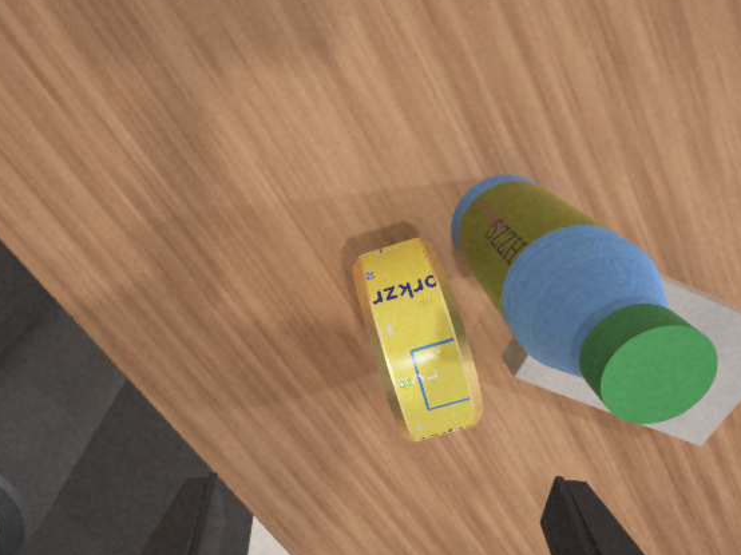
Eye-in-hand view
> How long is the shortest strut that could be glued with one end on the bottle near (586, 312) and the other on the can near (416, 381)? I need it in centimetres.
Approximately 1.4 centimetres.
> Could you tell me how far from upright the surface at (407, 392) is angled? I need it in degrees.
Approximately 85 degrees.
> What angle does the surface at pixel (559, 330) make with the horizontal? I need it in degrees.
Approximately 68 degrees.
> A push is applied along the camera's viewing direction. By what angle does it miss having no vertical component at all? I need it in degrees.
Approximately 67 degrees.
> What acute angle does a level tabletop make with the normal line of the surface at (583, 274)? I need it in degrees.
Approximately 22 degrees.
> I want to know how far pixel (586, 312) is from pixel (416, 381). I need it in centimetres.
Approximately 6.8 centimetres.
